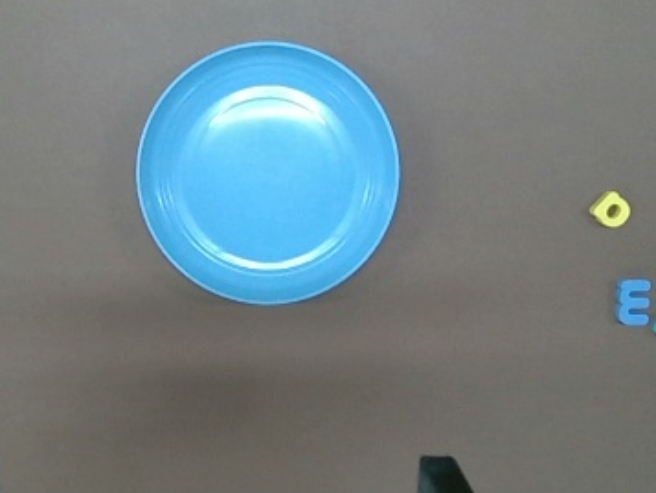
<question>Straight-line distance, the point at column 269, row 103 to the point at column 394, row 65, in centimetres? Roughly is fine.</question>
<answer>10cm</answer>
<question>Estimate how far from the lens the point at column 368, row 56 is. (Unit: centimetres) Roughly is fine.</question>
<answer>55cm</answer>
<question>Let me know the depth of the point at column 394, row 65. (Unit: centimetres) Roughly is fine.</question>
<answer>55cm</answer>
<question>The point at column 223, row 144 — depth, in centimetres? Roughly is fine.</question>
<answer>54cm</answer>
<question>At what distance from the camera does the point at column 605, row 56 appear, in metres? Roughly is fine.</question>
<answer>0.57m</answer>
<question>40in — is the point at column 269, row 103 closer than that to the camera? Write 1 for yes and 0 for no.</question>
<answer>1</answer>
